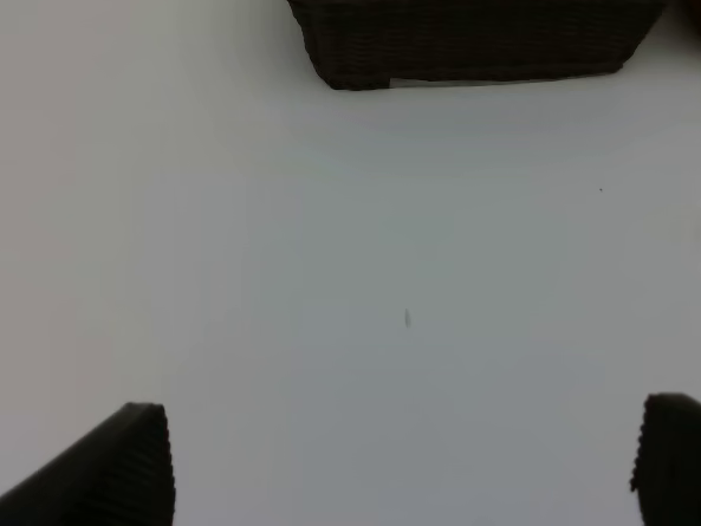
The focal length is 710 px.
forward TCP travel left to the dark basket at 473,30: 0.416 meters.
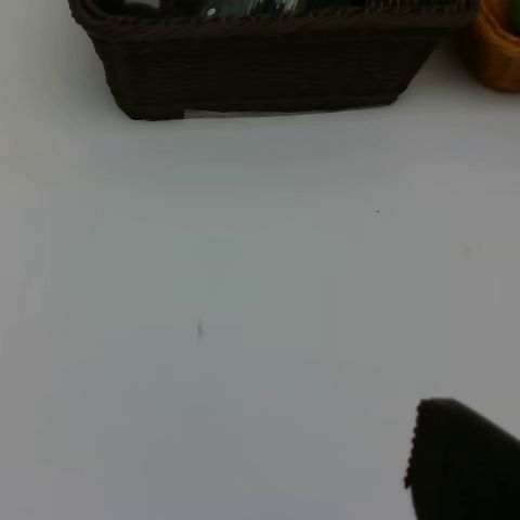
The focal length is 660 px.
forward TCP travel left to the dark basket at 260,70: 0.419 meters.
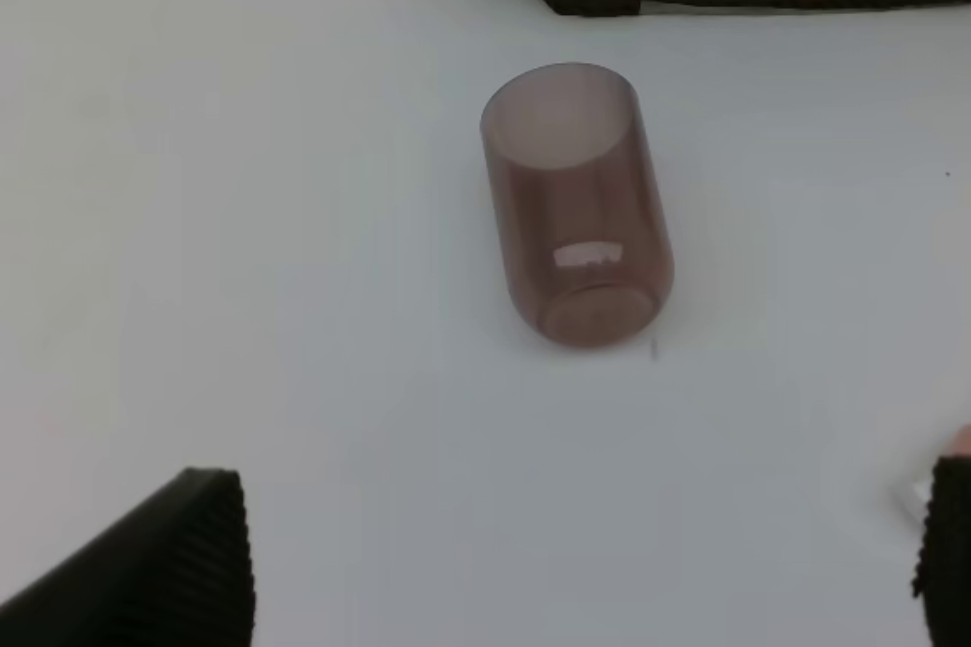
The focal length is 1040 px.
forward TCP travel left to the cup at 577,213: 0.268 meters.
